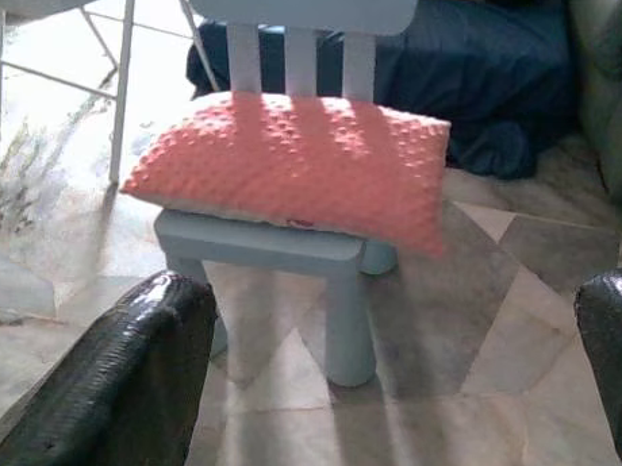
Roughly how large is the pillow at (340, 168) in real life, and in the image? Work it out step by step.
True span: about 38.1 cm
Edge pixels: (160, 136), (441, 186)
Span in pixels = sqrt((441 - 160)^2 + (186 - 136)^2) = 285 px
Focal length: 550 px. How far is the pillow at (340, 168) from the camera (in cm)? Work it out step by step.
Depth = focal length * true span / span in pixels = 550 * 38.1 / 285 = 73.5 cm
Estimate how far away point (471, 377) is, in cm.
88.2
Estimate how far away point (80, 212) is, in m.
1.137
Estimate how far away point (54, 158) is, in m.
1.262
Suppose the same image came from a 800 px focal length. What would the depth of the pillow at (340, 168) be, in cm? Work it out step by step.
Depth = focal length * true span / span in pixels = 800 * 38.1 / 285 = 106.9 cm
